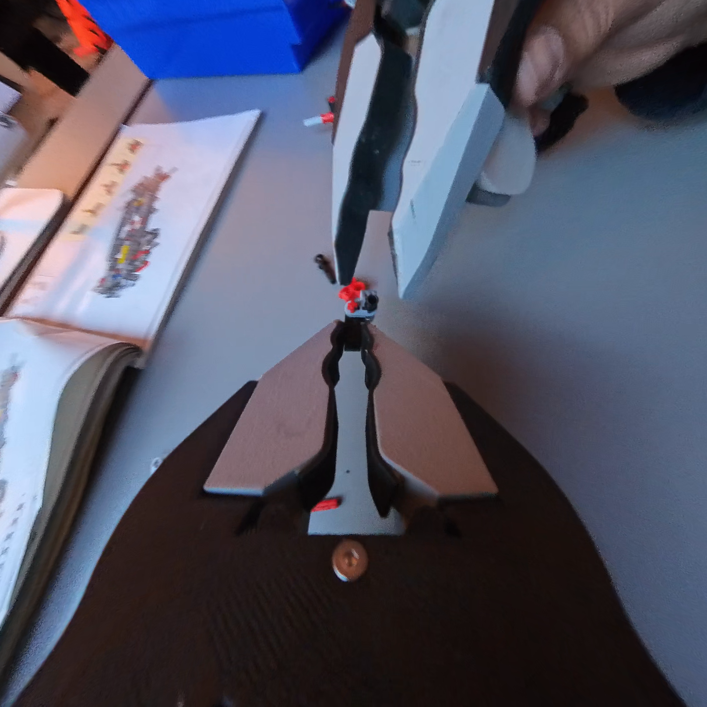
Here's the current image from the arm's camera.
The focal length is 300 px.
Out of point x=74, y=190 and point x=584, y=27, closest to the camera is point x=584, y=27.
As the crow flies, point x=30, y=162 to point x=244, y=375 is 524mm.
The 3D distance between point x=584, y=27 and point x=74, y=190 comes to 488mm.
The actual distance between point x=34, y=650 and point x=647, y=546 is close to 314mm.
The z-distance from the camera to point x=647, y=546 is 115mm.
Depth-wise, of point x=22, y=390 and point x=30, y=162, the nearer is point x=22, y=390.
